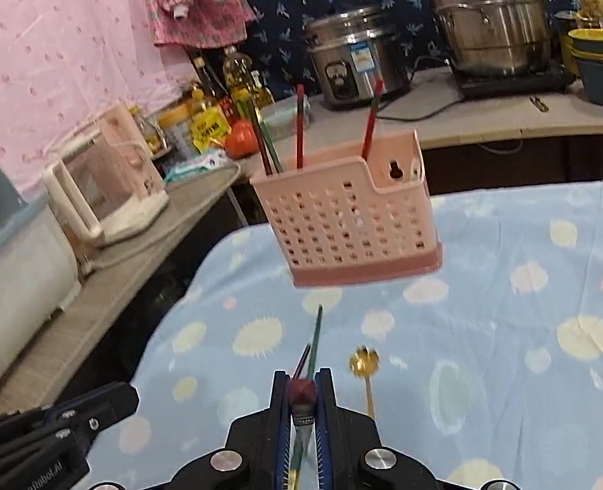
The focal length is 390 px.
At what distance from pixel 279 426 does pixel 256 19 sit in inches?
54.22

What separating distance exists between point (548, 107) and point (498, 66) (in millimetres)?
156

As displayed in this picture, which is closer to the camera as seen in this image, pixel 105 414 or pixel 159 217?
pixel 105 414

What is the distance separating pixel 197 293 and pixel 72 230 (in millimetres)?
324

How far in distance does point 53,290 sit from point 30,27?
0.72m

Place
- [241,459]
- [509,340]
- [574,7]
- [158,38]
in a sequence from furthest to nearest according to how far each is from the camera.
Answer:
[158,38], [574,7], [509,340], [241,459]

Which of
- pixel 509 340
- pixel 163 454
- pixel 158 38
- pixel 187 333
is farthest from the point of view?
pixel 158 38

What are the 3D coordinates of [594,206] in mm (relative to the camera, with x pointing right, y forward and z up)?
(347, 372, 57)

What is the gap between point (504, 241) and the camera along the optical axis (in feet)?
1.32

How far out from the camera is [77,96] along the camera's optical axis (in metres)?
0.86

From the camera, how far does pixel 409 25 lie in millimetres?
1061

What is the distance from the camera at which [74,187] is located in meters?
0.66

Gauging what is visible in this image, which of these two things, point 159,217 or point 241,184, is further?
point 241,184

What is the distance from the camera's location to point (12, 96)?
0.68 metres

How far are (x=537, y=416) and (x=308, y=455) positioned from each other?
0.18 m

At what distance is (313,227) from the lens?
17.21 inches

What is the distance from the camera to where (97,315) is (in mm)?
504

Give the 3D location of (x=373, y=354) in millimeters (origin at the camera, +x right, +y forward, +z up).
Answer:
(66, 344, -98)

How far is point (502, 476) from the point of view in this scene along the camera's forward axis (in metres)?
0.21

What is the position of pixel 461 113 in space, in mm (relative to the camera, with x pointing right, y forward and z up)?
(329, 740, 281)

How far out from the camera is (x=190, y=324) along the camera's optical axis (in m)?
0.51

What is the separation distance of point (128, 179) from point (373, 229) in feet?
2.11

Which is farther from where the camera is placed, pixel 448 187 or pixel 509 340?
pixel 448 187
